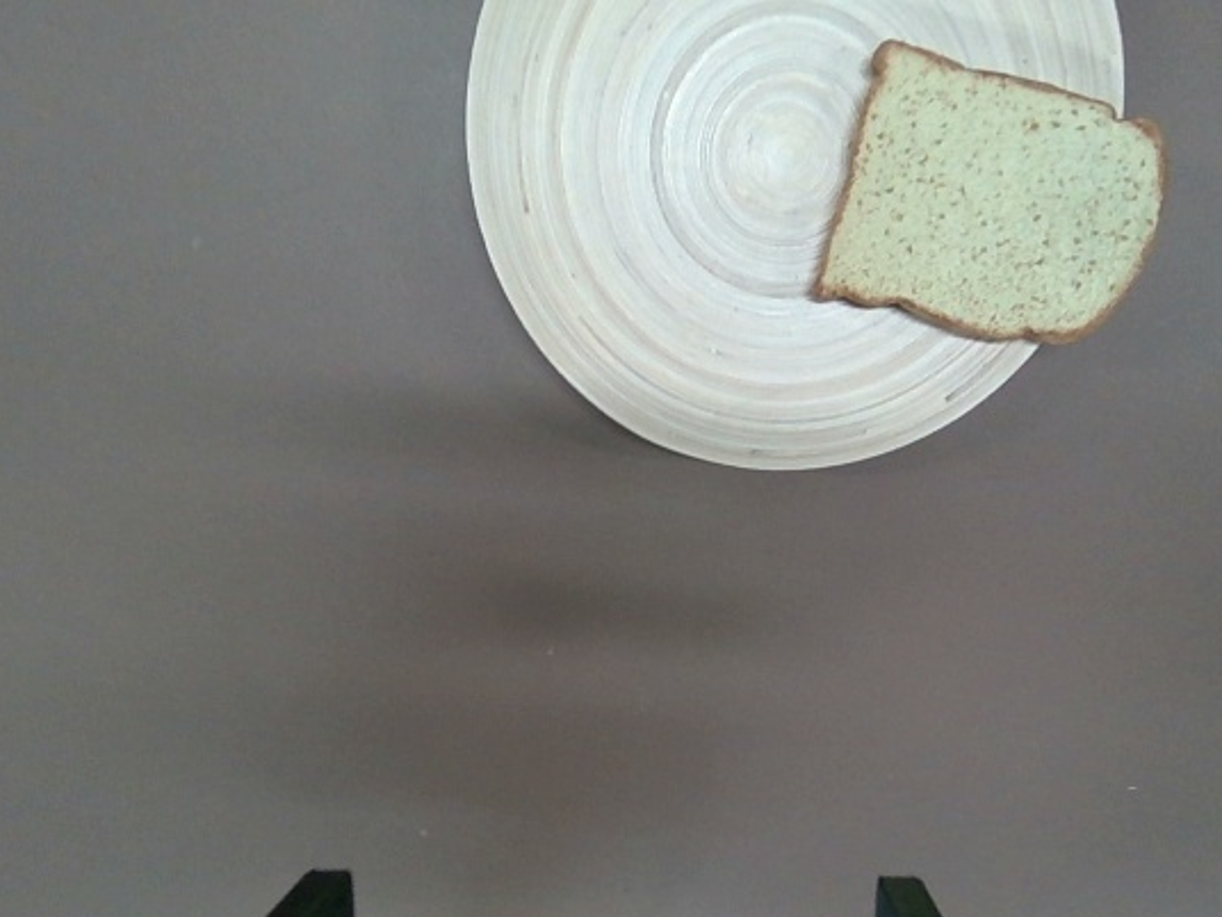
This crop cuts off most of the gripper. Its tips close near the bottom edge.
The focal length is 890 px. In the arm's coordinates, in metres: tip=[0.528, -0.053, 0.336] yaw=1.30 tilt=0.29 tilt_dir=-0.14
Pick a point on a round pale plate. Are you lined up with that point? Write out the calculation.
Round pale plate: at (660, 142)
Where the gripper would land: (630, 445)
Gap right in the image ≈ 0.019 m
Gap up in the image ≈ 0.151 m
Image right, in the arm's axes = (cos(yaw), sin(yaw)) = (cos(1.30), sin(1.30)) = (0.267, 0.964)
Image up, in the arm's axes = (-sin(yaw), cos(yaw)) = (-0.964, 0.267)
Move = gap right · image right + gap up · image up = 0.019 · (0.267, 0.964) + 0.151 · (-0.964, 0.267) = (-0.140, 0.059) m
New position = tip + move = (0.528, -0.053) + (-0.140, 0.059) = (0.388, 0.006) m
Distance to move = √((-0.140)² + 0.059²) = 0.152 m
Lined up (within 0.02 m)? 0.152 ≥ 0.02, so no
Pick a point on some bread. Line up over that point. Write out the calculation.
Bread: at (999, 199)
Where the gripper would land: (630, 445)
Gap right in the image ≈ 0.175 m
Gap up in the image ≈ 0.122 m
Image right, in the arm's axes = (cos(yaw), sin(yaw)) = (cos(1.30), sin(1.30)) = (0.267, 0.964)
Image up, in the arm's axes = (-sin(yaw), cos(yaw)) = (-0.964, 0.267)
Move = gap right · image right + gap up · image up = 0.175 · (0.267, 0.964) + 0.122 · (-0.964, 0.267) = (-0.071, 0.201) m
New position = tip + move = (0.528, -0.053) + (-0.071, 0.201) = (0.457, 0.148) m
Distance to move = √((-0.071)² + 0.201²) = 0.213 m
Lined up already (within 0.02 m)? 0.213 ≥ 0.02, so no
